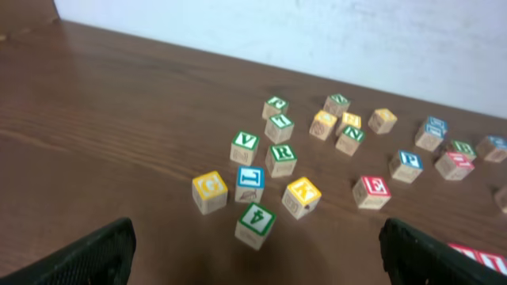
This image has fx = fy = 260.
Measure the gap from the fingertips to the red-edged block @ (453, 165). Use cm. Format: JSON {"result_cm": 40.3}
